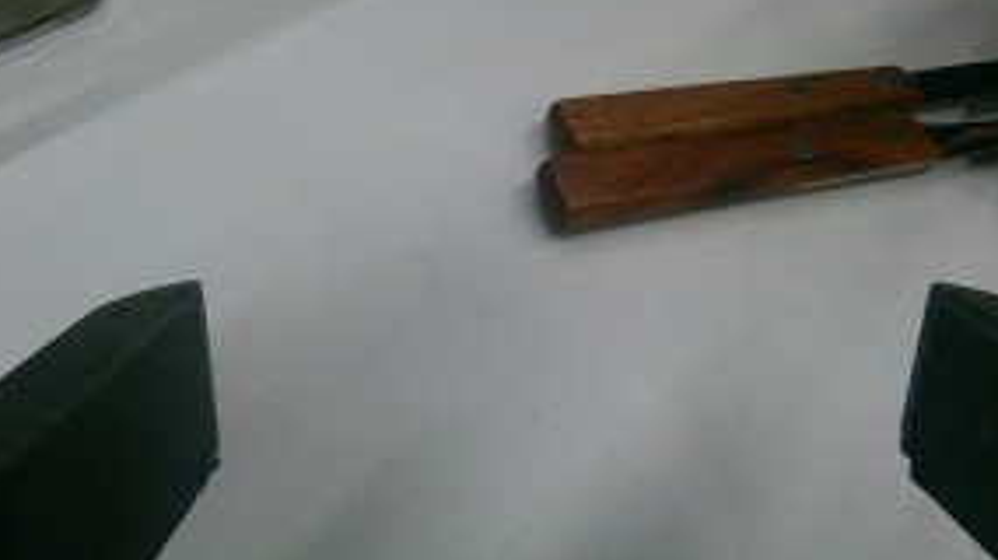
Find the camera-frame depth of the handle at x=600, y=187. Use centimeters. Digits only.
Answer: 16.2
